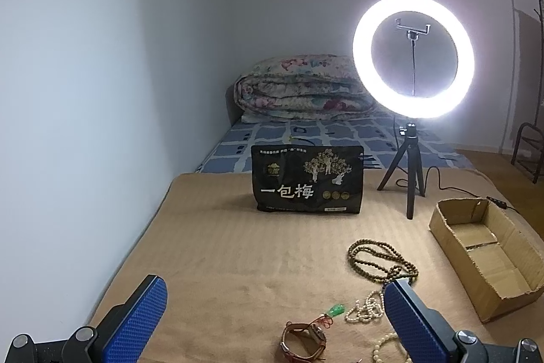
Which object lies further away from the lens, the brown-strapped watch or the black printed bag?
the black printed bag
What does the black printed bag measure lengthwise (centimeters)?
~23.4 cm
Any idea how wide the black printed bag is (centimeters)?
~14.1 cm
